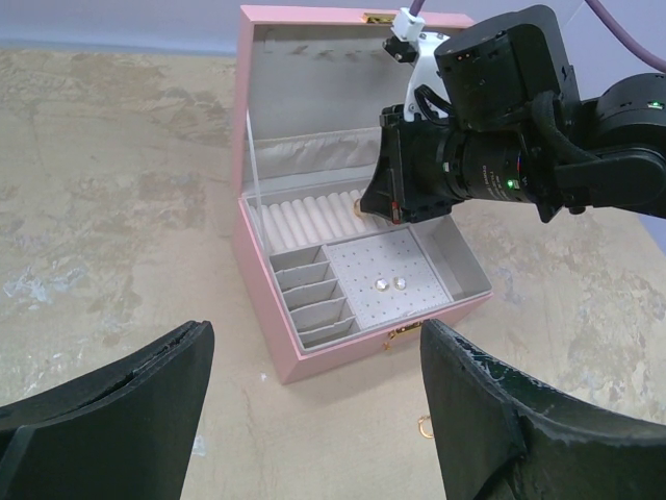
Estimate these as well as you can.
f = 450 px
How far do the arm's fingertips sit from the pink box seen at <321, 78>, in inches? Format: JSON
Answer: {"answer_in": 12.2}
